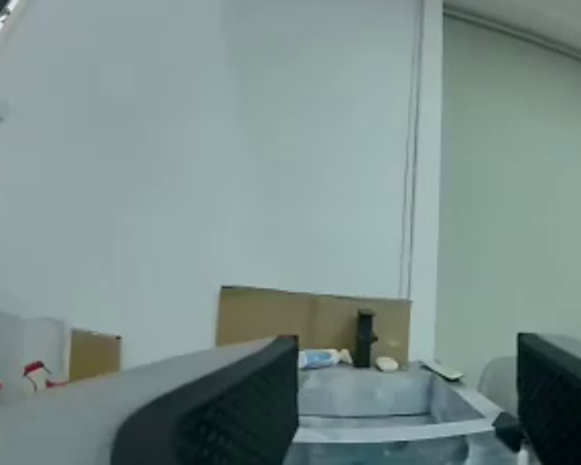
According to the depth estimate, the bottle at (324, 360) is 0.868 m from the camera.
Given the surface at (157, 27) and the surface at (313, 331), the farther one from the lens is the surface at (157, 27).
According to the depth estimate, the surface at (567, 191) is 1.121 m from the camera.
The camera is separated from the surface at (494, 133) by 1.209 m.
